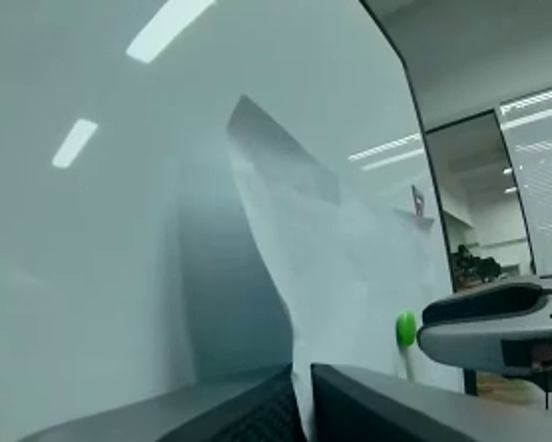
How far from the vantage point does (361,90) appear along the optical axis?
0.895 feet

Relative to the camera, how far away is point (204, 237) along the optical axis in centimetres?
12.1

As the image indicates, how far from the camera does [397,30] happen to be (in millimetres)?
2401

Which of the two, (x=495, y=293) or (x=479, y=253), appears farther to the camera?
(x=479, y=253)

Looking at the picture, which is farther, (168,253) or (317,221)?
(317,221)

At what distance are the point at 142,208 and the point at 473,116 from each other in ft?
8.786

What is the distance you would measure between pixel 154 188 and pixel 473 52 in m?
2.864

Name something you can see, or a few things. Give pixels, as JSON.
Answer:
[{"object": "paper", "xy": [291, 245]}]

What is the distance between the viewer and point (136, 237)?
0.288ft

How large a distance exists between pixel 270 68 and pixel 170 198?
4.05 inches

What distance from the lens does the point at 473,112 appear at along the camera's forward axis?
80.00 inches

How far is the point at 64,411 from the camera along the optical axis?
6.1 centimetres

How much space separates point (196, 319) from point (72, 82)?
0.088 meters

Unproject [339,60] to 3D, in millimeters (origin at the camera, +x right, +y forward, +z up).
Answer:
(54, 244, 143)

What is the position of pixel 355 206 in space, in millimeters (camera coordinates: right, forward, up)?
(53, 196, 10)

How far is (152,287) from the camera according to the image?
0.088 metres

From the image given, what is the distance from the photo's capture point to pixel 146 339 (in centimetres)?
8.3

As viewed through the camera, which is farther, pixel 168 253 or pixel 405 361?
pixel 405 361
